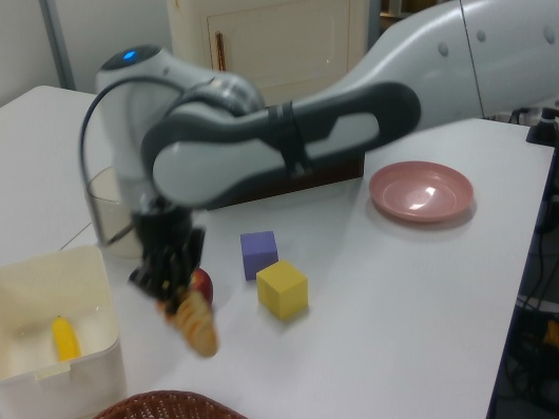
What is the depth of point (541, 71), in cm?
53.5
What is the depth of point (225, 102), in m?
0.631
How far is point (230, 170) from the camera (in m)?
0.584
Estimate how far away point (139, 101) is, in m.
0.666
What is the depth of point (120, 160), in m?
0.715
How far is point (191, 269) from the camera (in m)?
0.844
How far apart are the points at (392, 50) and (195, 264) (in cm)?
41.2
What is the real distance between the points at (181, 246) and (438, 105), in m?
0.375
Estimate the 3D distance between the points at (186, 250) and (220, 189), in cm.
23.7
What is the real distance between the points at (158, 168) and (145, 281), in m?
0.221
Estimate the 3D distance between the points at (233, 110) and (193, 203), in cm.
10.0
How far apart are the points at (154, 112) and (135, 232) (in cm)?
17.3
